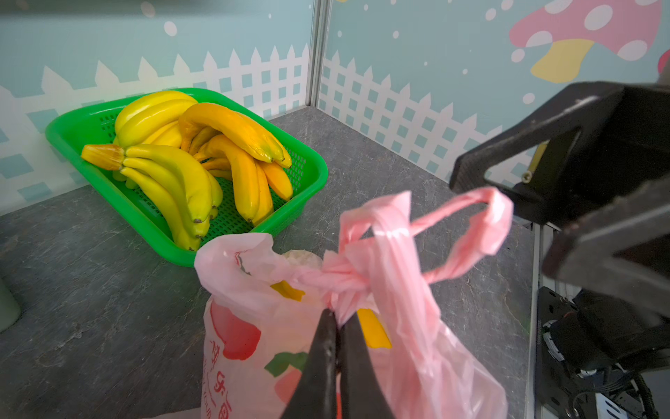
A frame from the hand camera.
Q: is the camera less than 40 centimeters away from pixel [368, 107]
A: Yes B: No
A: B
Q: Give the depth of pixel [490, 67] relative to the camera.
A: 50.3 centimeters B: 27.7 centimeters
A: A
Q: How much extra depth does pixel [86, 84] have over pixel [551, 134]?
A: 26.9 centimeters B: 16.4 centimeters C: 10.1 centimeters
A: A
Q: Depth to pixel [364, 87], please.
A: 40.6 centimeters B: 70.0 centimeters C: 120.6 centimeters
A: B
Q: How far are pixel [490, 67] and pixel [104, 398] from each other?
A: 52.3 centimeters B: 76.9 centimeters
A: B
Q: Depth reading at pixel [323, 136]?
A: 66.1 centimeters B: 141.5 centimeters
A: A
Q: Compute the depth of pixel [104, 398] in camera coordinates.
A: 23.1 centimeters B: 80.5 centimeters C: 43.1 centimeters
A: A
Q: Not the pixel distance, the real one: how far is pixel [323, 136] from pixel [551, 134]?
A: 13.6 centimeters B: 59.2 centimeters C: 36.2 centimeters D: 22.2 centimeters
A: B
